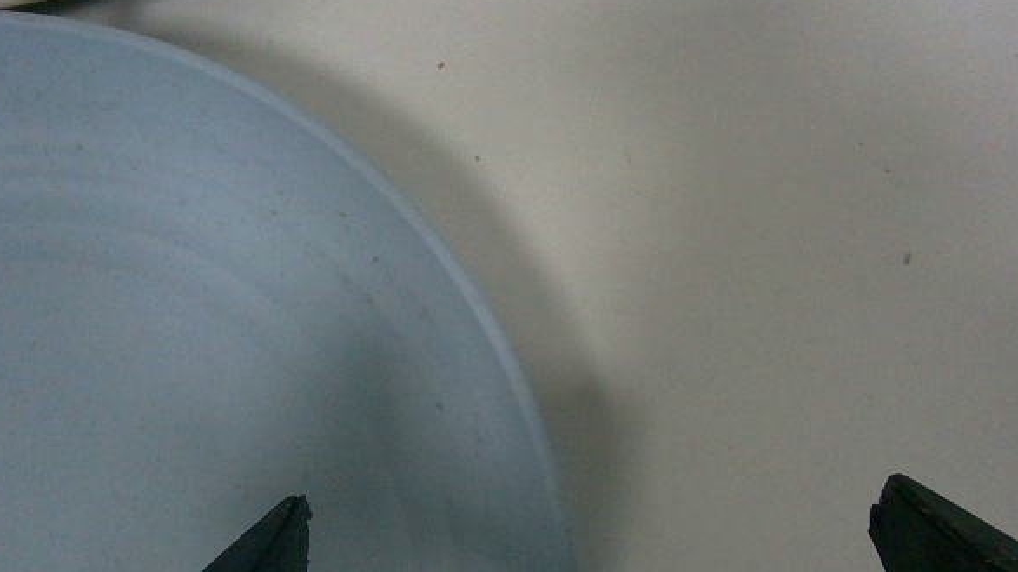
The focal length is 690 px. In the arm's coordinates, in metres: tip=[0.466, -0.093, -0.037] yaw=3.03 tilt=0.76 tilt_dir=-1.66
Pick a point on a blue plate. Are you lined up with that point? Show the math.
Blue plate: at (211, 324)
Going straight down, the gripper lands at: (555, 501)
Gap right in the image ≈ -0.068 m
Gap up in the image ≈ 0.035 m
Image right, in the arm's axes = (cos(yaw), sin(yaw)) = (cos(3.03), sin(3.03)) = (-0.994, 0.111)
Image up, in the arm's axes = (-sin(yaw), cos(yaw)) = (-0.111, -0.994)
Move = gap right × image right + gap up × image up = -0.068 × (-0.994, 0.111) + 0.035 × (-0.111, -0.994) = (0.064, -0.042) m
Target = tip + move = (0.466, -0.093) + (0.064, -0.042) = (0.530, -0.135) m
Distance to move = √(0.064² + (-0.042)²) = 0.077 m
Lined up (within 0.02 m)? 0.077 ≥ 0.02, so no
